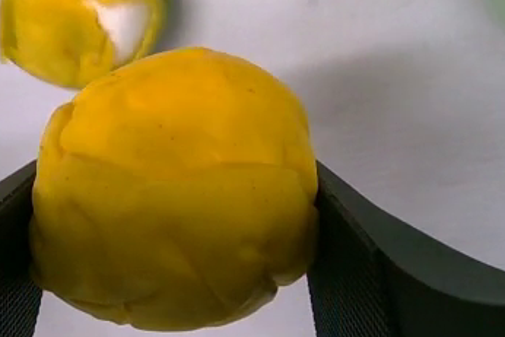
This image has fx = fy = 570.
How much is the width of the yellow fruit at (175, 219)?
The true width of the yellow fruit at (175, 219) is 5.6 cm.

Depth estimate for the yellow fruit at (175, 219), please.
Seen from the camera, the yellow fruit at (175, 219) lies at a depth of 10.3 cm.

